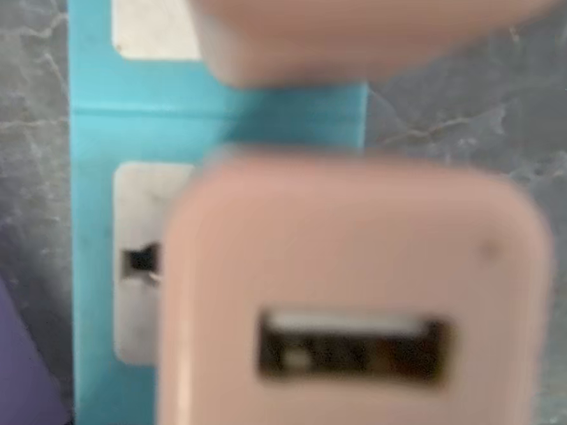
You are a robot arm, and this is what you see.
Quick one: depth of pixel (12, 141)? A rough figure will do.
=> 9 cm
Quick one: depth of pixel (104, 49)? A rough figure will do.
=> 6 cm
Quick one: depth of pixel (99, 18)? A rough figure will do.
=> 6 cm
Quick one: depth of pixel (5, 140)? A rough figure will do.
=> 9 cm
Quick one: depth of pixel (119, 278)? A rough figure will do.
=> 7 cm
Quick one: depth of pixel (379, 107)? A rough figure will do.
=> 10 cm
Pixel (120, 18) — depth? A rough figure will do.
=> 6 cm
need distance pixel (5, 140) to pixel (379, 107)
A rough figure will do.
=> 9 cm
